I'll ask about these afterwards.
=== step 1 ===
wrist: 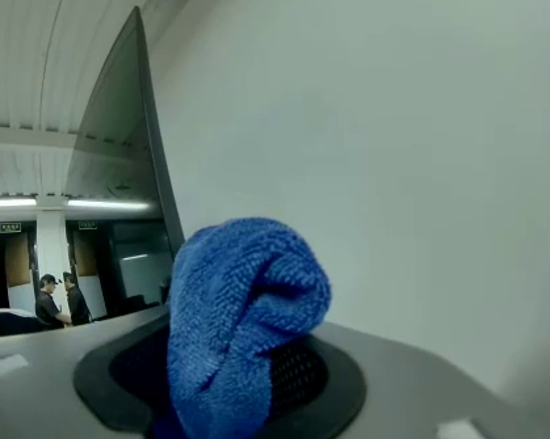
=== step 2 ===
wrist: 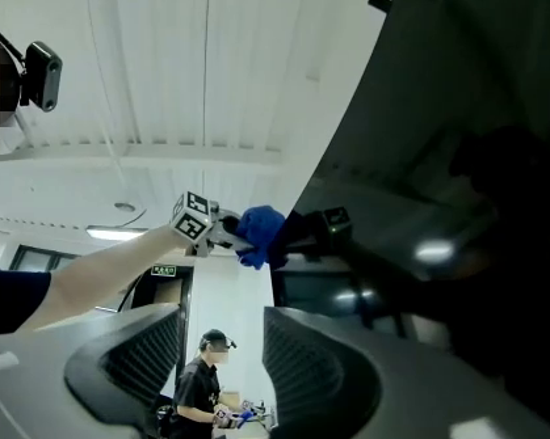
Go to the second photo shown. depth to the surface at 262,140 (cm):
158.6
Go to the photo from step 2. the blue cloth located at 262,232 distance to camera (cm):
43.0
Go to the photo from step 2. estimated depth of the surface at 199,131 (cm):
139.7
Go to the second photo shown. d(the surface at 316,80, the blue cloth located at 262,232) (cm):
129.3
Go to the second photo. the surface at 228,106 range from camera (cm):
128.8
